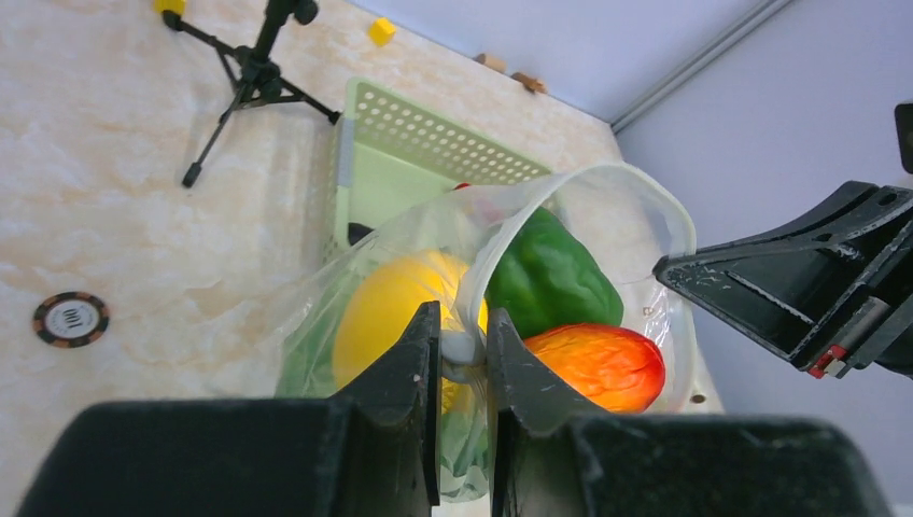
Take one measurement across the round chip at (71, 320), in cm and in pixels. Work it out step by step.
Physical span ≈ 3.8 cm
Edge pixels: (71, 292), (71, 347)
Span in the image = 347 − 292 = 55 px
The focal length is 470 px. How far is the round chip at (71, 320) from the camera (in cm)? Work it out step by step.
Distance from the camera = focal length × physical span / span in the image = 470 × 3.8 / 55 = 32.5 cm
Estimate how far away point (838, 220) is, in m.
0.24
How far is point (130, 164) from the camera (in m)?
0.38
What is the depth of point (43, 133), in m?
0.35
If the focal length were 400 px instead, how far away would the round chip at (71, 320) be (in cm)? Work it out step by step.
Distance from the camera = focal length × physical span / span in the image = 400 × 3.8 / 55 = 27.6 cm
